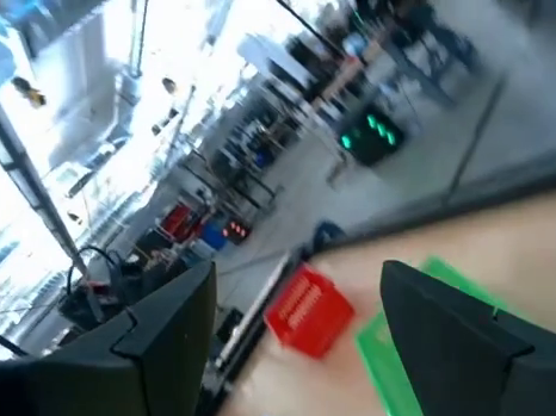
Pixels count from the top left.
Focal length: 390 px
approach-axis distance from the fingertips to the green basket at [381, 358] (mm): 185
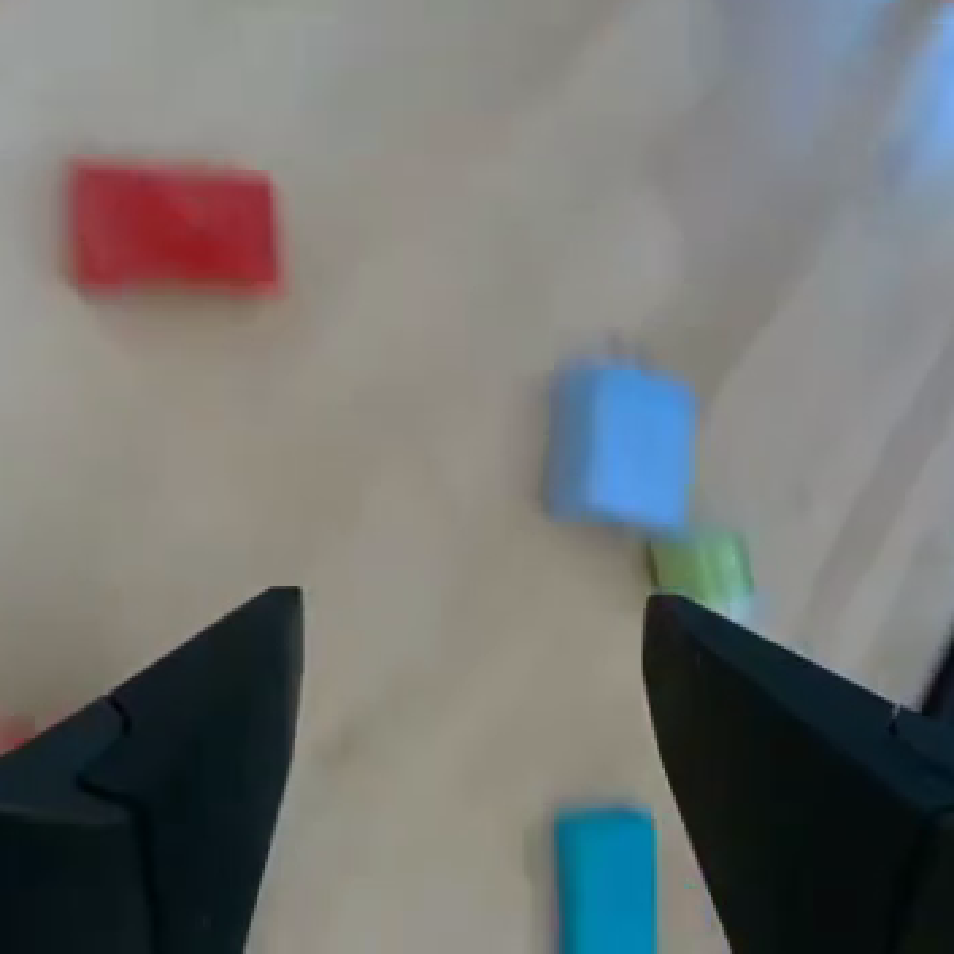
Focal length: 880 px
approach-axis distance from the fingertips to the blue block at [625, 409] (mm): 208
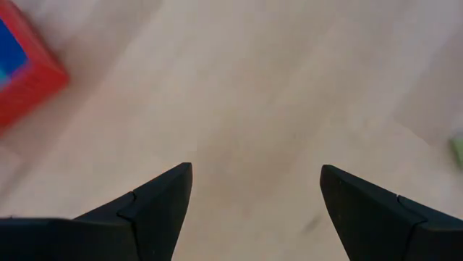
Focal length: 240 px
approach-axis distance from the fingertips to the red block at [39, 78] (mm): 94
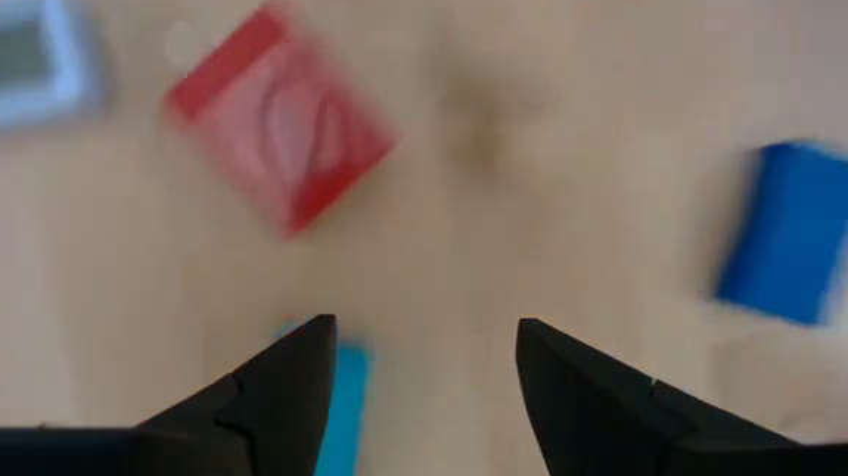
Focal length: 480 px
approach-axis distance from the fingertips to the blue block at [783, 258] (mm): 63
